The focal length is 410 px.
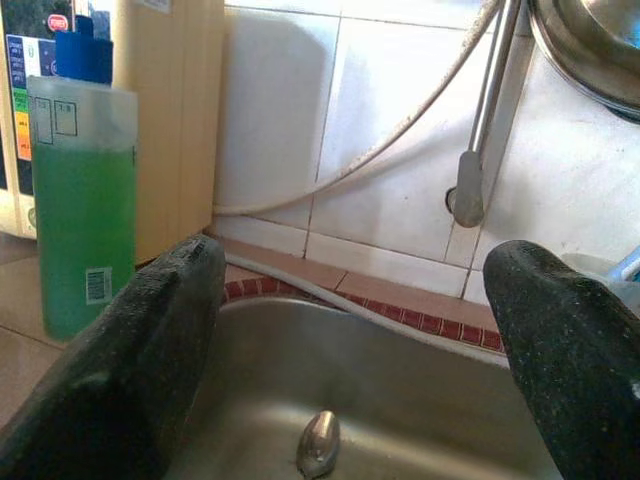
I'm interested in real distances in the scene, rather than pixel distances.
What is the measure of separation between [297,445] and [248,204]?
0.28m

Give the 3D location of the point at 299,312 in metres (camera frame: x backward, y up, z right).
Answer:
(-0.411, -0.079, -0.021)

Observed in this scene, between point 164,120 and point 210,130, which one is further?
point 210,130

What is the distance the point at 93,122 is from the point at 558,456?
0.26 metres

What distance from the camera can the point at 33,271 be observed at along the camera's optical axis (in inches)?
14.25

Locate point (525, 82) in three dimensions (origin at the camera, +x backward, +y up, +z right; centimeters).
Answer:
(-38.5, 14.5, 19.6)

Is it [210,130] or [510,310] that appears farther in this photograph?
[210,130]

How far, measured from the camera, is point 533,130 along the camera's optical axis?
15.50 inches

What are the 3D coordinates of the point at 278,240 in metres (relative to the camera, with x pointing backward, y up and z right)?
(-0.498, -0.007, -0.052)

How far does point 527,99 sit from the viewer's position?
38.8 cm

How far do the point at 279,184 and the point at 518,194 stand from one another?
26.1cm

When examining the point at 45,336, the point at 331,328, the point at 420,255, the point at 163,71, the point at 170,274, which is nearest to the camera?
the point at 170,274

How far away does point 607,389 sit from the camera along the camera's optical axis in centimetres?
6.0

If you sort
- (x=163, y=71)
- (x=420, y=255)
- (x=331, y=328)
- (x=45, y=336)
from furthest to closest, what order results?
(x=420, y=255) → (x=331, y=328) → (x=163, y=71) → (x=45, y=336)

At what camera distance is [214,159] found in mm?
461

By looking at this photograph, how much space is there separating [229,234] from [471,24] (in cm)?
35.3

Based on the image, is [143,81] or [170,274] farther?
[143,81]

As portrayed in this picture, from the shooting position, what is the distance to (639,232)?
39.1 centimetres

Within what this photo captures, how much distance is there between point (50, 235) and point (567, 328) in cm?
28.2

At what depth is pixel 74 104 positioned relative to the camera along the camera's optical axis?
0.23 meters

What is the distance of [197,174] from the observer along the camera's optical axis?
426mm

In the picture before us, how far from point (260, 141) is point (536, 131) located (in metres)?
0.29

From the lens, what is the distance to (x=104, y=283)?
0.27 meters
